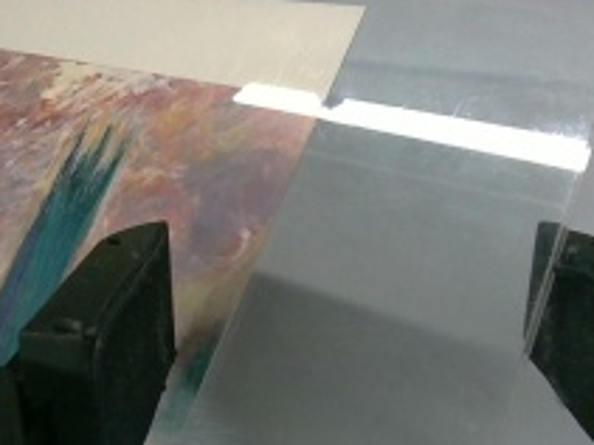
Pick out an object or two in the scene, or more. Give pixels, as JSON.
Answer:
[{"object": "sheet", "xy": [409, 314]}]

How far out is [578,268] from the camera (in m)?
0.087

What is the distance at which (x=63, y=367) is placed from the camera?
0.223 feet

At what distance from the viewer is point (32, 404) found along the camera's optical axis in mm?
69

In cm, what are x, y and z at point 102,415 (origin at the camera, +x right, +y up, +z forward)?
(-2.2, -2.2, 7.0)

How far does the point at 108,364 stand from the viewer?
0.236ft

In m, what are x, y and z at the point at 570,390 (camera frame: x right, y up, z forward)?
(0.041, -0.025, 0.090)

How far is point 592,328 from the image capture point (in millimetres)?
83

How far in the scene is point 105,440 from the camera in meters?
0.071

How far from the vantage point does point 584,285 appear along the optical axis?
0.086 m

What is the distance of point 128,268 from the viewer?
0.085 metres
